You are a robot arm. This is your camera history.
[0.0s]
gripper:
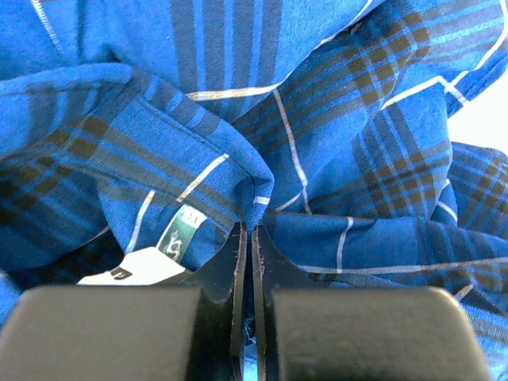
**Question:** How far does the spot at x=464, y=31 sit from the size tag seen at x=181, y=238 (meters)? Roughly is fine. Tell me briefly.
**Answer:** It comes to 0.17 m.

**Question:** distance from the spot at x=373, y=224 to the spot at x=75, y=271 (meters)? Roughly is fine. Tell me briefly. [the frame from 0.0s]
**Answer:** Just about 0.17 m.

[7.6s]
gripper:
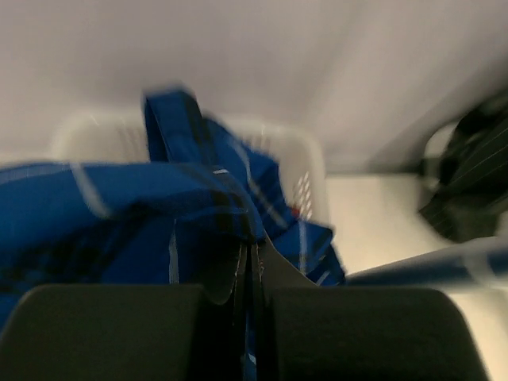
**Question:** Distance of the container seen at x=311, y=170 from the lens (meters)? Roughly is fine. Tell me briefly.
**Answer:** 0.31 m or so.

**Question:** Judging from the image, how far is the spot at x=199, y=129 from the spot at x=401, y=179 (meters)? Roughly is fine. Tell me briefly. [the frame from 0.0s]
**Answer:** Somewhere around 0.14 m.

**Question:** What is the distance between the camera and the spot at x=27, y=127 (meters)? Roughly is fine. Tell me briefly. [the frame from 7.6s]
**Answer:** 0.33 m, roughly.

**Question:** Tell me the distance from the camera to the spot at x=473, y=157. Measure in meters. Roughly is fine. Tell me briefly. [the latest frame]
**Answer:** Its depth is about 0.30 m.

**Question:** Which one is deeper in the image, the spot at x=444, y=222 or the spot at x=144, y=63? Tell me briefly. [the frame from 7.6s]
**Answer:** the spot at x=444, y=222

